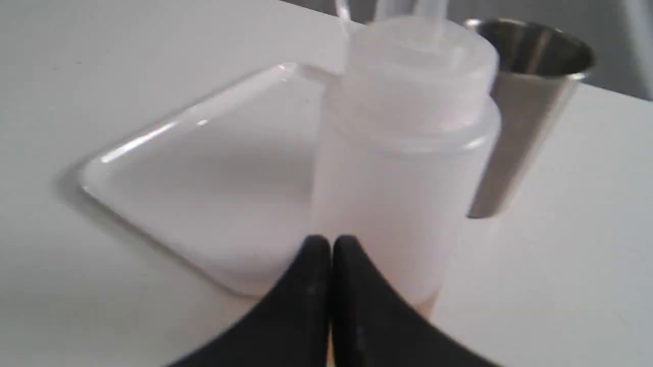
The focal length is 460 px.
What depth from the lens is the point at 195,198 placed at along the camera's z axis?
328 millimetres

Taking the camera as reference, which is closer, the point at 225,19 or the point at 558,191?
the point at 558,191

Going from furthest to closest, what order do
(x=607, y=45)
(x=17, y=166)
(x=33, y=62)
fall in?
1. (x=607, y=45)
2. (x=33, y=62)
3. (x=17, y=166)

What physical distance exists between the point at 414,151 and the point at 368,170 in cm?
1.8

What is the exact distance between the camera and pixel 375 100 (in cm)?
15.1

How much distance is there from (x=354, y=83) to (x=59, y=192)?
0.264 metres

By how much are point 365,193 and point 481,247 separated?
0.182 m

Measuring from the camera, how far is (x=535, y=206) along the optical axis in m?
0.356

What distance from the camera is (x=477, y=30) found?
30.9 cm

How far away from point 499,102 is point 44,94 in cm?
39.4

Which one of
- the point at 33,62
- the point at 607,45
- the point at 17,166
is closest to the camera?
the point at 17,166

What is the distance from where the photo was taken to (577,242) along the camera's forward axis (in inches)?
12.99

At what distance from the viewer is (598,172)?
0.404 m

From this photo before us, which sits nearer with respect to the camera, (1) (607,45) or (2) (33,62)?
(2) (33,62)

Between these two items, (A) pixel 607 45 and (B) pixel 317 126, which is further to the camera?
(A) pixel 607 45

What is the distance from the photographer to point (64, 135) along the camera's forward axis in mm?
375

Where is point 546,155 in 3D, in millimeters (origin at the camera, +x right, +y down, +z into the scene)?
(198, -16, 417)

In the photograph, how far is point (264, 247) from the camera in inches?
11.70

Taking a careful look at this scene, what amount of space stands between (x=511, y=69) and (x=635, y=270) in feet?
0.533

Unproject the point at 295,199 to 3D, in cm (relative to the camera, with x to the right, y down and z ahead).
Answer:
(-2.4, 1.9, 33.7)

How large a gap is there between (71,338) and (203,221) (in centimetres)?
10.3

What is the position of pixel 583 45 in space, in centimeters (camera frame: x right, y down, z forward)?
(16.3, -8.1, 29.2)

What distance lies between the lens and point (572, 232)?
337mm
